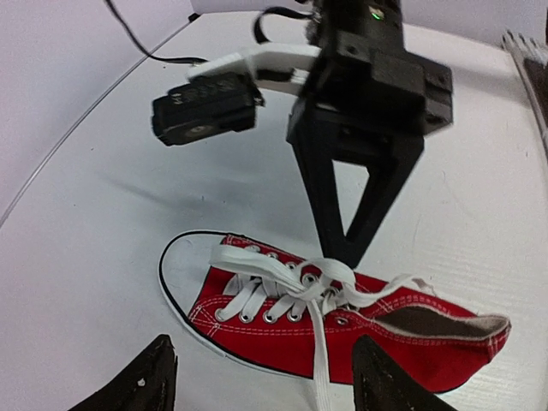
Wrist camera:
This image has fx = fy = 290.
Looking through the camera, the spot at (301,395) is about 17.7 centimeters away.
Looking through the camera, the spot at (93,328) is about 22.7 centimeters away.
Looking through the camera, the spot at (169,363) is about 8.5 centimeters away.
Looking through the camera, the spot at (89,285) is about 25.4 centimeters away.
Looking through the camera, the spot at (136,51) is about 56.1 centimeters away.
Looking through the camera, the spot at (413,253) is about 22.3 centimeters away.
